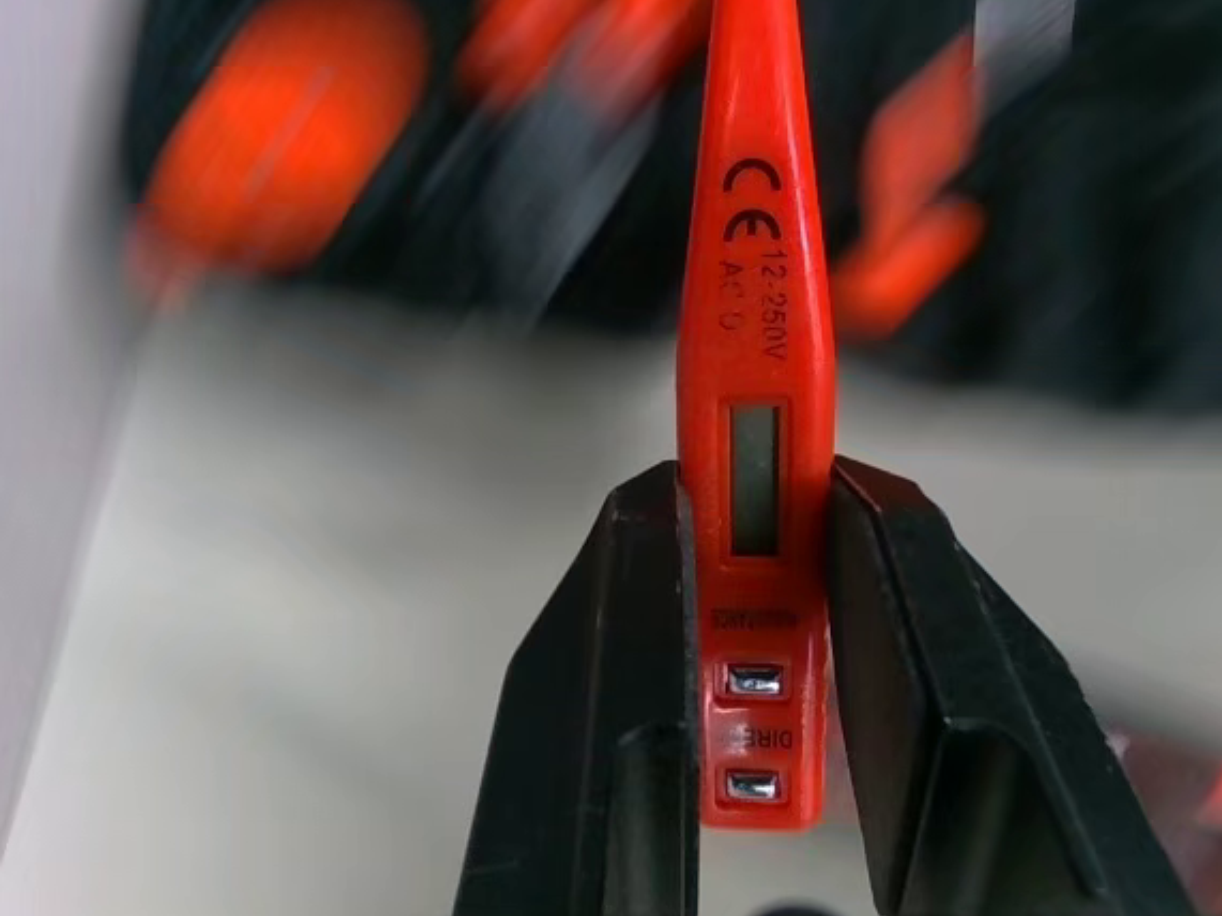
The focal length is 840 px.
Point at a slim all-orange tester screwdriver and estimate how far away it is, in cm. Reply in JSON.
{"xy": [754, 373], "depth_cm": 8.7}
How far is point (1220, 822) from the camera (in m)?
0.143
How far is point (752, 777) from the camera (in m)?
0.101
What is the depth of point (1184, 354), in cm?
15.2
